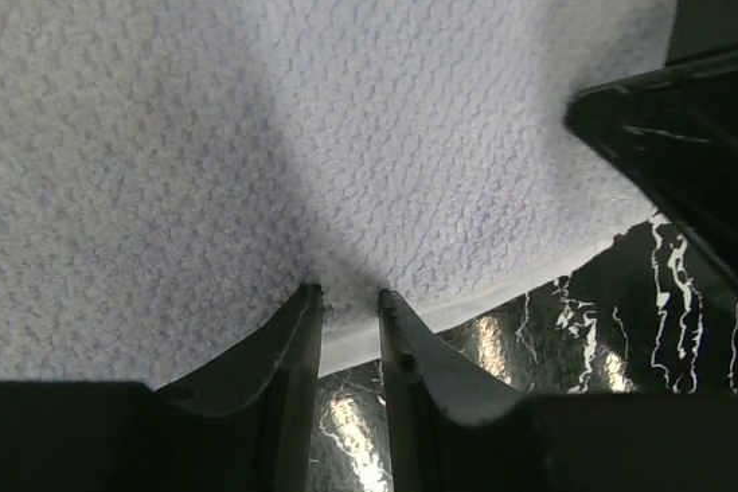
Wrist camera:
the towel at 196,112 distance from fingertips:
6.6 centimeters
